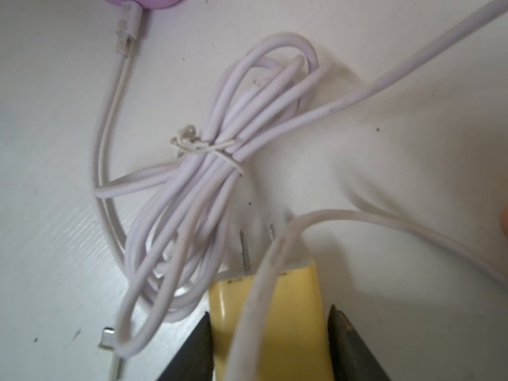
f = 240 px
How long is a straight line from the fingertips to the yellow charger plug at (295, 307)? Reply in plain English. The yellow charger plug at (295, 307) lies roughly 21 millimetres from the fingertips.
